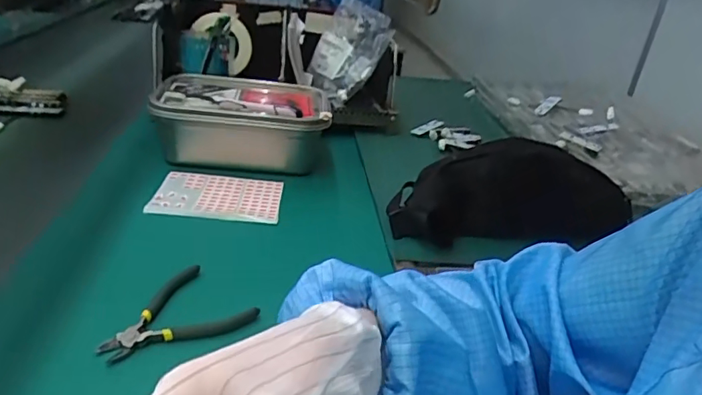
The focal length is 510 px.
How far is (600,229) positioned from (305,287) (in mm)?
474

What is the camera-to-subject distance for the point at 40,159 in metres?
0.761

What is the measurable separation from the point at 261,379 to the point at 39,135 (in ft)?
2.473

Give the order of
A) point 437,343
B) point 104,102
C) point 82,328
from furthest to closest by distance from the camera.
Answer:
point 104,102
point 82,328
point 437,343

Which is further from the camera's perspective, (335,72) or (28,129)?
(335,72)

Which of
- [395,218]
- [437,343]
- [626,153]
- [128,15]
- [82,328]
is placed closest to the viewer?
[437,343]

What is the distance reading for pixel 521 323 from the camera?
36.0 centimetres

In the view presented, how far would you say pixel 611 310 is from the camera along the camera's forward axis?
11.99 inches

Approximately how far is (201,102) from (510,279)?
0.480m

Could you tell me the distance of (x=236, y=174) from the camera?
2.284ft

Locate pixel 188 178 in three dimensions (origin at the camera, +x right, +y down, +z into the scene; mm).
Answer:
(-211, -25, 667)

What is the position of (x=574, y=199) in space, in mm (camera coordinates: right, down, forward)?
(267, 2, 612)

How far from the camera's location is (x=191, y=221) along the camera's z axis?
603 mm

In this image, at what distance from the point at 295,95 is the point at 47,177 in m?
0.386

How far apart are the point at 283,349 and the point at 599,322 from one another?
208 millimetres

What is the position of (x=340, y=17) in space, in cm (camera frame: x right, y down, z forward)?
(-1.9, -32.6, 92.8)

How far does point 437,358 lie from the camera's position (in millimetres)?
246

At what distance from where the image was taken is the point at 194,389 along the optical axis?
0.189 metres

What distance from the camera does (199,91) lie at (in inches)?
29.10

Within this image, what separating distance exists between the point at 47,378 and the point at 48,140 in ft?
1.164

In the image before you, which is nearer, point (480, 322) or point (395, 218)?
point (480, 322)

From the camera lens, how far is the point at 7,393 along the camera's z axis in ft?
2.415

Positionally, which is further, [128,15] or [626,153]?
[128,15]
